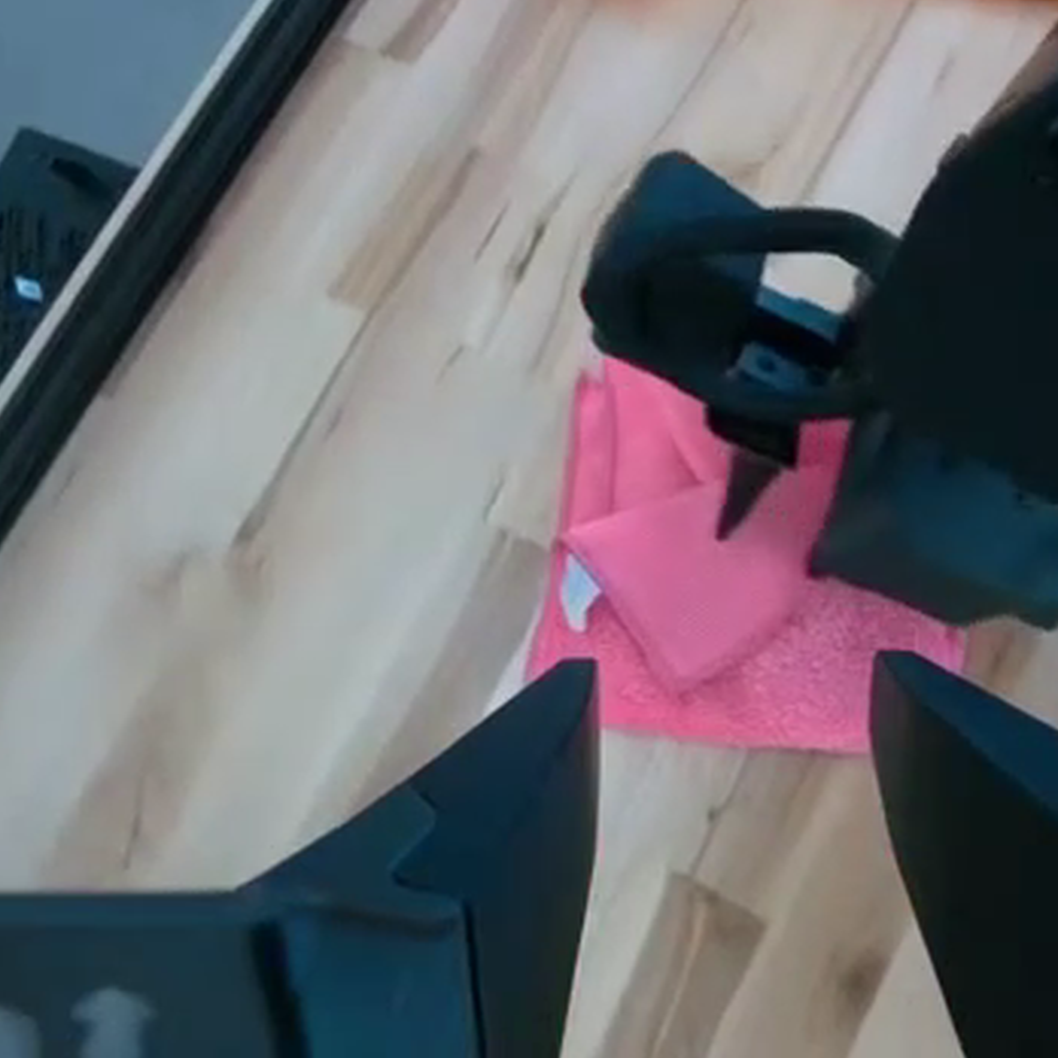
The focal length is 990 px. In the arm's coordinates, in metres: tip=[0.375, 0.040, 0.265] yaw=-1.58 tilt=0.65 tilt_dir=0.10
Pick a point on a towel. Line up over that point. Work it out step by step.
Towel: at (734, 643)
Going straight down, the gripper lands at: (730, 788)
Offset right in the image ≈ 0.003 m
Offset up in the image ≈ 0.051 m
Image right, in the arm's axes = (cos(yaw), sin(yaw)) = (cos(-1.58), sin(-1.58)) = (-0.009, -1.000)
Image up, in the arm's axes = (-sin(yaw), cos(yaw)) = (1.000, -0.009)
Move = offset right × image right + offset up × image up = 0.003 × (-0.009, -1.000) + 0.051 × (1.000, -0.009) = (0.051, -0.003) m
Goal = tip + move = (0.375, 0.040) + (0.051, -0.003) = (0.426, 0.037) m
Distance to move = √(0.051² + (-0.003)²) = 0.051 m
Lined up already (within 0.02 m)? 0.051 ≥ 0.02, so no
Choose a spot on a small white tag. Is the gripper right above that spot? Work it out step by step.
Small white tag: at (579, 582)
Going straight down, the gripper lands at: (730, 788)
Offset right in the image ≈ -0.057 m
Offset up in the image ≈ 0.078 m
Image right, in the arm's axes = (cos(yaw), sin(yaw)) = (cos(-1.58), sin(-1.58)) = (-0.009, -1.000)
Image up, in the arm's axes = (-sin(yaw), cos(yaw)) = (1.000, -0.009)
Move = offset right × image right + offset up × image up = -0.057 × (-0.009, -1.000) + 0.078 × (1.000, -0.009) = (0.079, 0.056) m
Goal = tip + move = (0.375, 0.040) + (0.079, 0.056) = (0.454, 0.096) m
Distance to move = √(0.079² + 0.056²) = 0.097 m
Lined up (within 0.02 m)? 0.097 ≥ 0.02, so no
